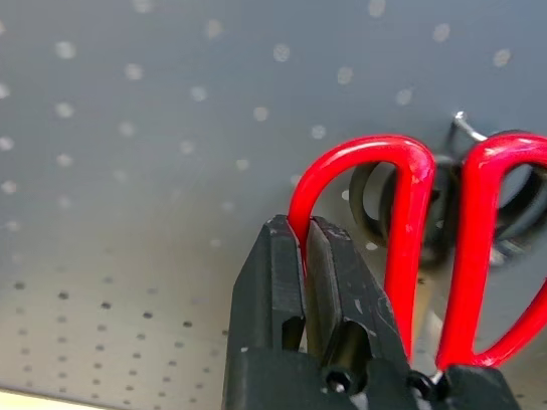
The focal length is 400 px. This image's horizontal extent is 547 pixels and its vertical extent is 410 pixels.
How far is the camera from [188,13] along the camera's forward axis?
126 mm

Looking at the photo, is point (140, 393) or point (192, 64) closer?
point (192, 64)

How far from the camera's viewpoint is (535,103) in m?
0.142

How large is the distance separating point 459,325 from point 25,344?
248 mm

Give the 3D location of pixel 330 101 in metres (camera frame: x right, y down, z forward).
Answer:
(0.020, -0.037, 0.143)

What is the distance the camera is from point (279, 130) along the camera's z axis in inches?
5.91

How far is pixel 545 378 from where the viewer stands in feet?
0.854

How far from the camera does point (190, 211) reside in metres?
0.175

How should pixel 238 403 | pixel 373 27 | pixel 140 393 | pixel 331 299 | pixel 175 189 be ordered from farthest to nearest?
pixel 140 393
pixel 175 189
pixel 373 27
pixel 331 299
pixel 238 403

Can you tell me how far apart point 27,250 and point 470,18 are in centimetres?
21.1

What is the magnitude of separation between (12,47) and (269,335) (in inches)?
5.18

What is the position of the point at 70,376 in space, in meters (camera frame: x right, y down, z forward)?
(-0.136, 0.116, 0.263)

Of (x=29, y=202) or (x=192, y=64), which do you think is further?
(x=29, y=202)

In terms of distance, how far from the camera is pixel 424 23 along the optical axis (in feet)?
0.414

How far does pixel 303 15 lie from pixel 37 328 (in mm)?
225

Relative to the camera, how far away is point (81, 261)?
0.196m

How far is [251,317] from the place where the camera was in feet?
0.251

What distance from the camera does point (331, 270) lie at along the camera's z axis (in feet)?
0.298

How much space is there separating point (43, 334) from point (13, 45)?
174mm

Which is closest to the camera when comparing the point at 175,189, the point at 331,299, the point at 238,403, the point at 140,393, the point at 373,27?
the point at 238,403

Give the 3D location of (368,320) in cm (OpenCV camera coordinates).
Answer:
(1.8, 2.2, 7.6)

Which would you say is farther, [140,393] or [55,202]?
[140,393]

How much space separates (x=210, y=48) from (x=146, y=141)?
0.148 ft
